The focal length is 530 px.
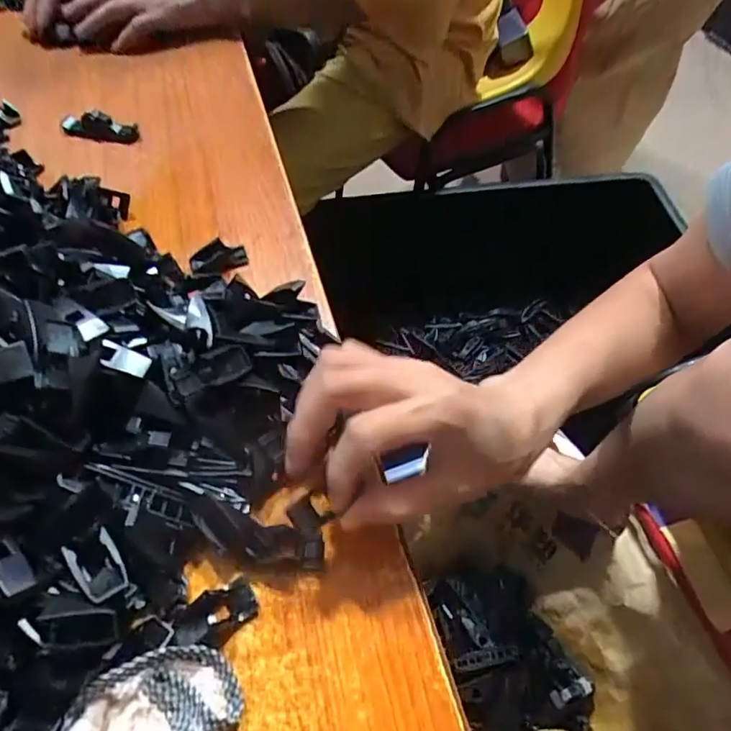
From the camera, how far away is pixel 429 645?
9.70 inches

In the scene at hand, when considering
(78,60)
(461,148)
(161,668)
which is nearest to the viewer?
(161,668)

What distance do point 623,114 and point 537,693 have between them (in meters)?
1.24

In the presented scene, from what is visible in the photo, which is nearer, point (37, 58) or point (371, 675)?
point (371, 675)

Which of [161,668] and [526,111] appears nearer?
[161,668]

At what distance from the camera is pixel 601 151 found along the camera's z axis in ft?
4.27

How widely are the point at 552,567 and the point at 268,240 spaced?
49.4cm

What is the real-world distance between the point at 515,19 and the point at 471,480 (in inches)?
43.17

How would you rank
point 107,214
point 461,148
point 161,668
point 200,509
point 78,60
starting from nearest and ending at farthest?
point 161,668 < point 200,509 < point 107,214 < point 78,60 < point 461,148

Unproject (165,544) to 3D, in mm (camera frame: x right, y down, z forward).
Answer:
(-95, 85, 255)

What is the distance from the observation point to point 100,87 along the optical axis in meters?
0.57

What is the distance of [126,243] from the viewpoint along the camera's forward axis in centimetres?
35.3

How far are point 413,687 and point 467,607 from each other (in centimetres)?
45.1

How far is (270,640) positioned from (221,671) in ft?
0.08

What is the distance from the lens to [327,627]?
253 millimetres

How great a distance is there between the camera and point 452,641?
643 mm

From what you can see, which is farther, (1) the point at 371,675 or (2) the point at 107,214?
(2) the point at 107,214

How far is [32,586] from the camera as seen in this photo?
227 mm

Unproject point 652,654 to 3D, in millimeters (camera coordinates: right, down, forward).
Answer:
(278, 280, 516)

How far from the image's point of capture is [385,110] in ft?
2.46

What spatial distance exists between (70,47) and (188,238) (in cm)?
37.6

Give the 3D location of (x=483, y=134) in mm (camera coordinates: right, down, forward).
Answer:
(206, -403, 929)

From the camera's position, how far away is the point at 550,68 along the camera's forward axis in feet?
3.08
